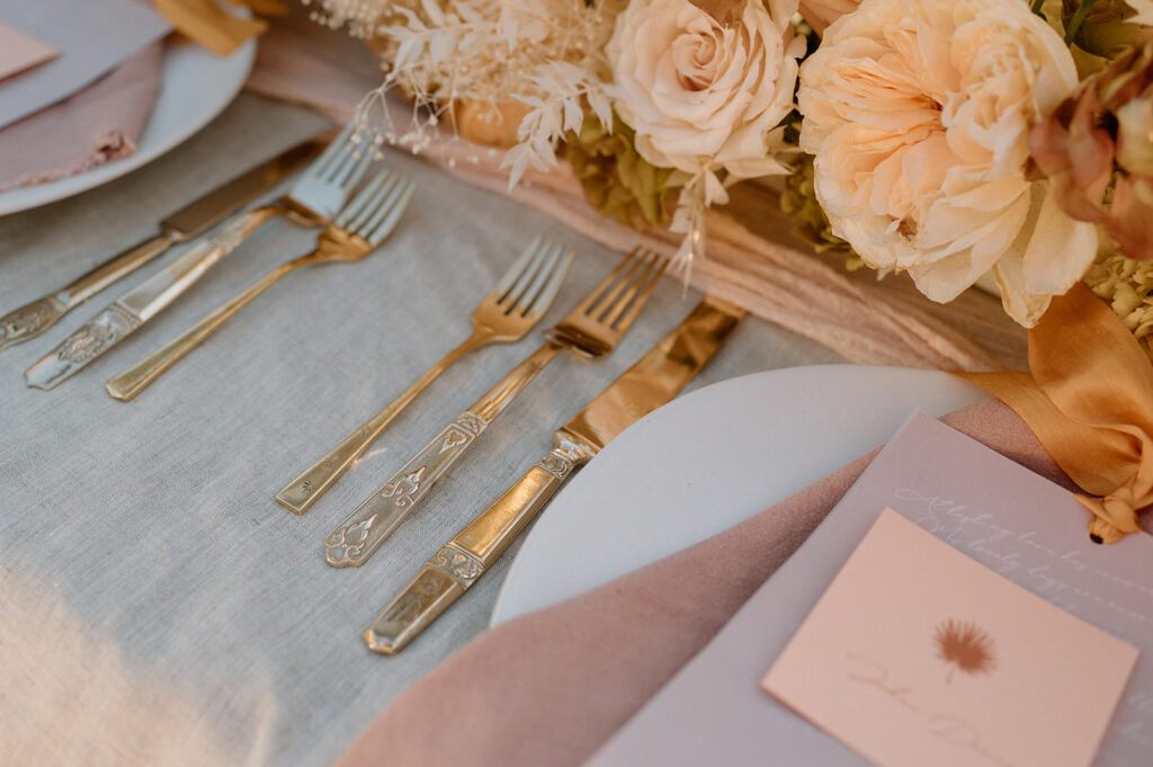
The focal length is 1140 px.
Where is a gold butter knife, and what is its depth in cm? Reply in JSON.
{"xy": [551, 473], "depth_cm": 46.8}
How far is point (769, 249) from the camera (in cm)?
58.0
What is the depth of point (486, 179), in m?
0.627
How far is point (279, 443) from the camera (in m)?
0.481
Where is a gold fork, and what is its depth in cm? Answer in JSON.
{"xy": [465, 430], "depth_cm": 48.3}
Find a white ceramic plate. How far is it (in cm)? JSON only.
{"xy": [714, 469], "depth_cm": 44.3}
